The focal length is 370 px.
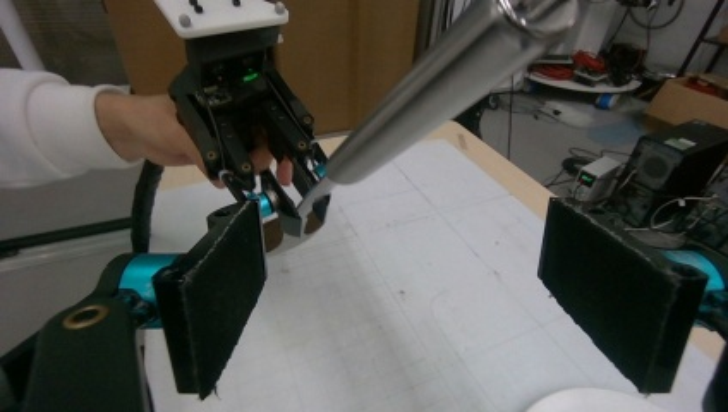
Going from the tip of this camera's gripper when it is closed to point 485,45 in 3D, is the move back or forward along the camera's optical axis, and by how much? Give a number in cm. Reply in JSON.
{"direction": "back", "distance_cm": 4.1}

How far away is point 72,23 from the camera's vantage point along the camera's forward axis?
2.100 meters

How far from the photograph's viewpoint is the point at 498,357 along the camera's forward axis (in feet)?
1.173

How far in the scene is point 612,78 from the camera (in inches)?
105.12

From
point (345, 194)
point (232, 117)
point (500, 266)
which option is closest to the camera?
point (232, 117)

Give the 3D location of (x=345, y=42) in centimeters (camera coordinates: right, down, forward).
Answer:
(-9.1, -83.4, 190.1)

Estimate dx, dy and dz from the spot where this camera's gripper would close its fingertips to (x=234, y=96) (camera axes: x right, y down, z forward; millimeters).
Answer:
(-91, -76, 126)

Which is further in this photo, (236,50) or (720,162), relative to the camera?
(720,162)

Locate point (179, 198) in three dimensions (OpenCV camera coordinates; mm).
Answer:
(-269, -10, 543)

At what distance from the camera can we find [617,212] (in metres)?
1.625

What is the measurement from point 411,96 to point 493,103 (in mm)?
2724

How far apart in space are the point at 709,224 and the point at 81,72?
3282 mm

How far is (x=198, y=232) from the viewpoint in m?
0.488

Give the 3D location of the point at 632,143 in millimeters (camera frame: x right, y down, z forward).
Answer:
(1629, -376, 2243)

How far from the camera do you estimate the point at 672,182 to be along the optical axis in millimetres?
1447

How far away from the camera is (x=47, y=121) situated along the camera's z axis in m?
0.287

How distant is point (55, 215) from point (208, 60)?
1.688 m

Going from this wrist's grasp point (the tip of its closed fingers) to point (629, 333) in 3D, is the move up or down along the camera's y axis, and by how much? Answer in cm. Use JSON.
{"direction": "down", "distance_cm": 1.8}

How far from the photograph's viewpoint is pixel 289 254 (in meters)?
0.459

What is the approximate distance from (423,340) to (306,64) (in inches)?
69.99

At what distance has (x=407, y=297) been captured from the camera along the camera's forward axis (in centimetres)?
41.2

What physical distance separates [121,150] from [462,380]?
14.04 inches

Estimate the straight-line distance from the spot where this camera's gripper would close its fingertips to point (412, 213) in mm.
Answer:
423

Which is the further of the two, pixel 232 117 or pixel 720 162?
pixel 720 162

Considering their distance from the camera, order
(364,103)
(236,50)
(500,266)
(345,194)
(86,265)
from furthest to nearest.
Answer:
(364,103) > (86,265) > (345,194) > (500,266) > (236,50)

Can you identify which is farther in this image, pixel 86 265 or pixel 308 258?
pixel 86 265

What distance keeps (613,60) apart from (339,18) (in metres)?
2.273
